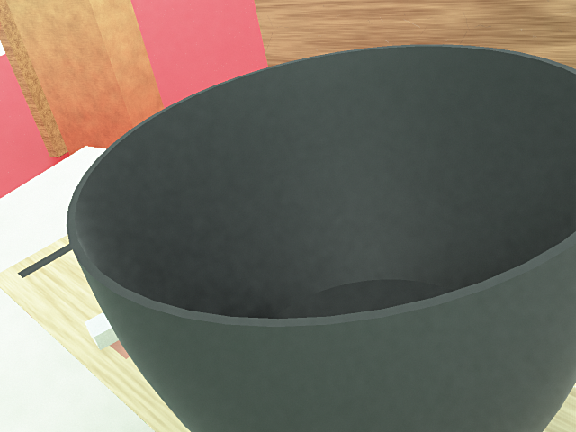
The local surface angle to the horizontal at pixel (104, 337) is 89 deg.
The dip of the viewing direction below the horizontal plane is 31 deg.
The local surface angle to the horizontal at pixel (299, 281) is 66 deg.
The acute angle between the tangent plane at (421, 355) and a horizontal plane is 89 deg.
